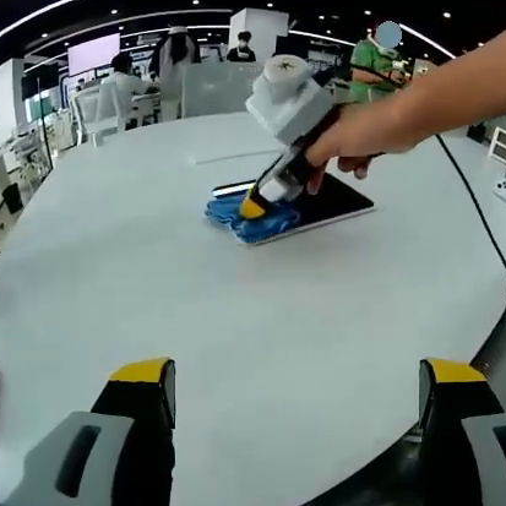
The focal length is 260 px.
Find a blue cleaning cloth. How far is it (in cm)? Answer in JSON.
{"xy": [282, 217], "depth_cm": 33.6}
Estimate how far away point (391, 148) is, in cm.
22.0
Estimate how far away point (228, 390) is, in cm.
18.2
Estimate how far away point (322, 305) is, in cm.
25.9
